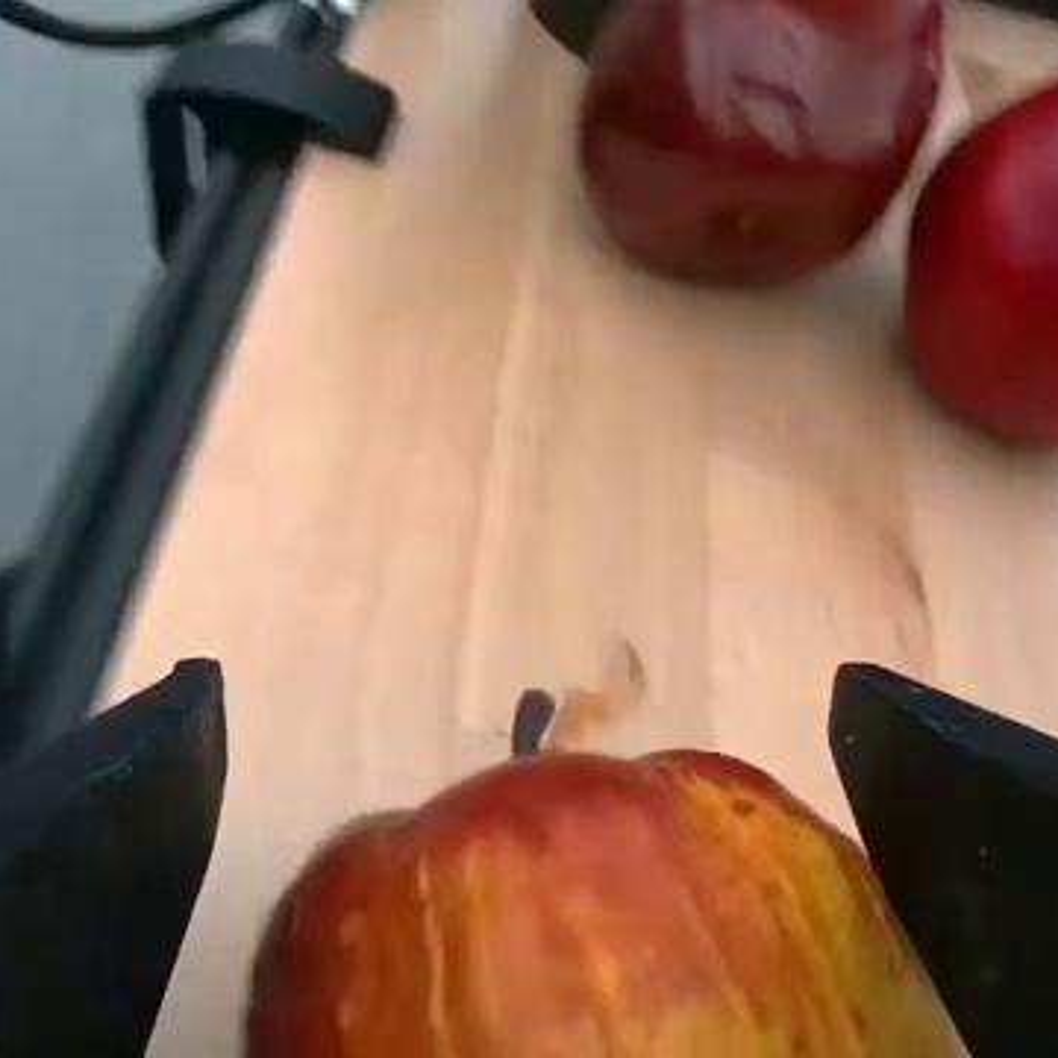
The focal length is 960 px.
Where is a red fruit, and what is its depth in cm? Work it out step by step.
Pixel: (759, 98)
Edge pixels: (580, 141), (918, 141)
Size in pixels = 918 − 580 = 338 px
Real size ≈ 7.2 cm
Depth = focal length × real size ÷ size in pixels = 960 × 7.2 ÷ 338 = 20.4 cm
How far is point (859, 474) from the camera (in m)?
0.215
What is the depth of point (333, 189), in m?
0.240
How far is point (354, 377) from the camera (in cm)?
20.7
